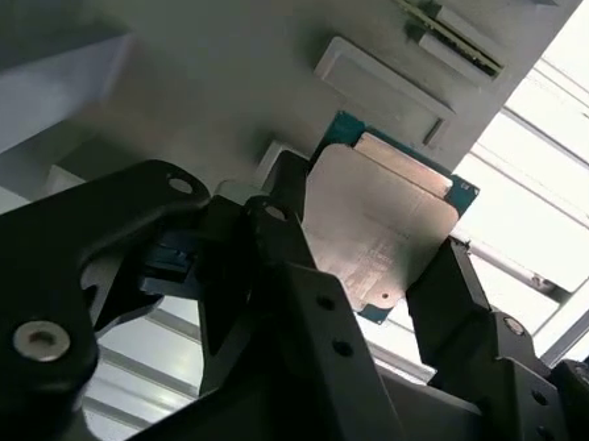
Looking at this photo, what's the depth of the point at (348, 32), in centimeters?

20.5 cm.

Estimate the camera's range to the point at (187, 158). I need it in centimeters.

23.1 cm.

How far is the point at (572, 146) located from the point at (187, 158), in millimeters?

170 mm.

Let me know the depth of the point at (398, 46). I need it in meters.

0.205 m.

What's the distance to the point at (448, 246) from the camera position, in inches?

5.5 in.

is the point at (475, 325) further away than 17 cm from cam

No.

